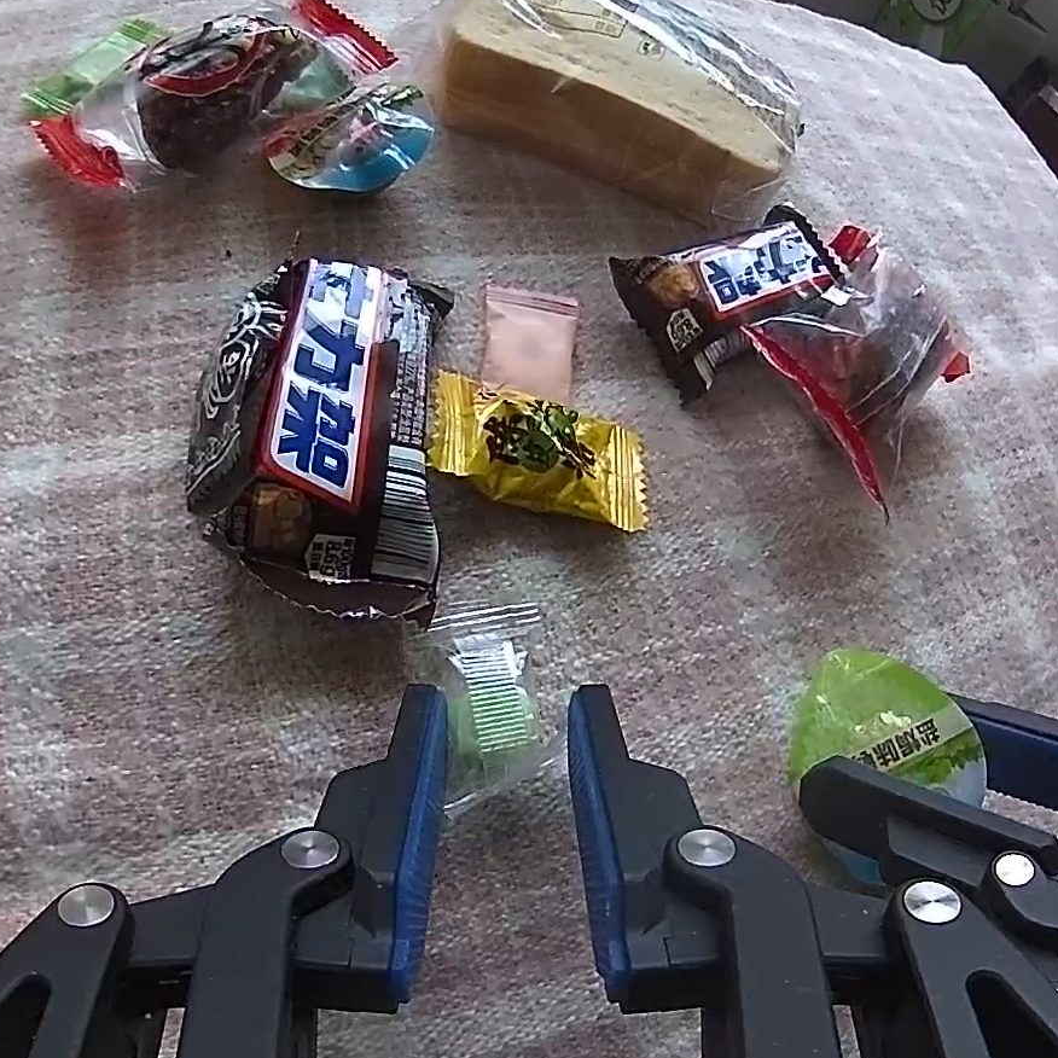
Input: Would you mind estimating how wide the yellow candy is (cm)? Digits only.
Output: 2.3
Input: What is the distance between the camera and the plaid cloth (cm)? Digits only.
Output: 10.9
